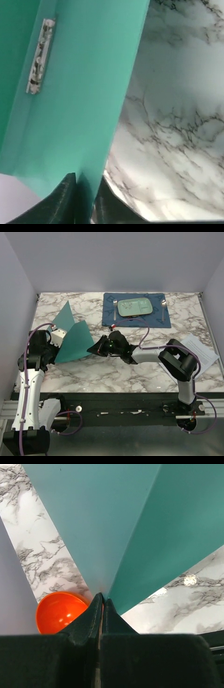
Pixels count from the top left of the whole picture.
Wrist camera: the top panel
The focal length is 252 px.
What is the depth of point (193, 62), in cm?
17.4
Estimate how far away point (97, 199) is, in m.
0.103
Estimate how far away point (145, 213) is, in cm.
27.1
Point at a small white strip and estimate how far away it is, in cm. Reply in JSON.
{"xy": [39, 56], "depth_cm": 24.4}
